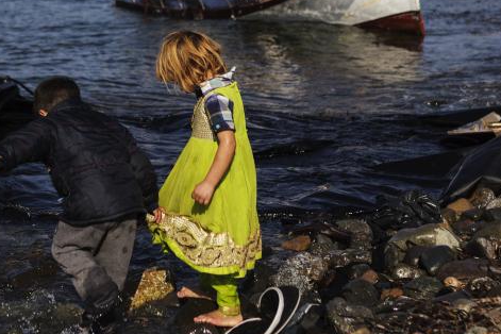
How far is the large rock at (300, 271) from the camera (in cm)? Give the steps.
Opposite edges: (277, 271), (326, 271)
Physical size ≈ 31.8 cm
Size in the image = 326 - 277 = 49 px
Focal length ≈ 860 px
Distance = focal length × physical size / size in the image = 860 × 31.8 / 49 = 558.1 cm
